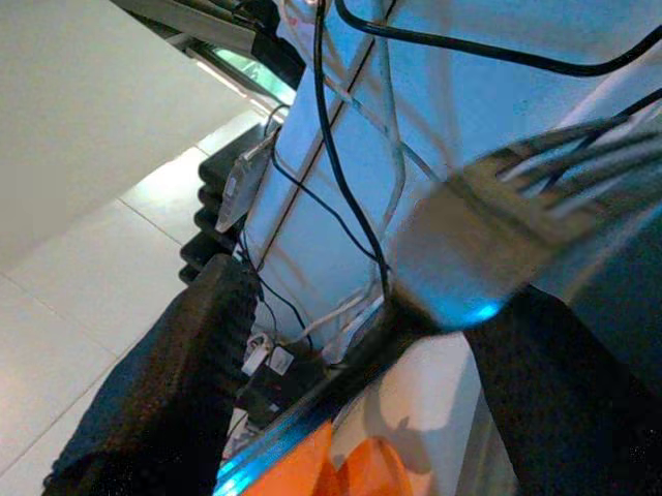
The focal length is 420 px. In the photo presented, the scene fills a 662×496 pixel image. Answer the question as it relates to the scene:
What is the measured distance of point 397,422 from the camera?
1.137ft

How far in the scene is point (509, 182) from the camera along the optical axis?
0.075 metres

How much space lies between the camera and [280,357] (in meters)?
0.649

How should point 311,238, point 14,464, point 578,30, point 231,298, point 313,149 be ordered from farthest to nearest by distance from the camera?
point 14,464, point 311,238, point 313,149, point 578,30, point 231,298

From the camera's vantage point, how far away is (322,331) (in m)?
0.632

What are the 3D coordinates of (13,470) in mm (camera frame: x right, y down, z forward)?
(-514, 369, 658)

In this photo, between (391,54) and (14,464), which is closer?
(391,54)

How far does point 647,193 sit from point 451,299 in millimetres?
47

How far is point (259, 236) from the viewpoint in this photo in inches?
21.05

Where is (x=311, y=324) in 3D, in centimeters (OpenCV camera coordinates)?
(-3.1, 12.9, 64.3)

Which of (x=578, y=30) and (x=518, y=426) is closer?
(x=518, y=426)

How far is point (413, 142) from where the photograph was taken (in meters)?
0.378

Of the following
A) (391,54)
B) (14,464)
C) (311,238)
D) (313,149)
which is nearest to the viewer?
(391,54)

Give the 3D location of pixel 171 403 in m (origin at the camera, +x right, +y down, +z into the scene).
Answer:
(-0.024, 0.024, 0.061)

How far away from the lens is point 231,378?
76 mm

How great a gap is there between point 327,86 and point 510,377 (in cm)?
30.1

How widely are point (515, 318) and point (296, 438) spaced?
0.156 feet

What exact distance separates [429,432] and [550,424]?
0.247 m

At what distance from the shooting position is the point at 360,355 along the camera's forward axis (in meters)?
0.078

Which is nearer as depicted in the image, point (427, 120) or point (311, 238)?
point (427, 120)

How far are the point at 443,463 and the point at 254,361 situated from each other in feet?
1.461

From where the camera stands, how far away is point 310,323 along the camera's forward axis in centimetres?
64.3

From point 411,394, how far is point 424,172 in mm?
199
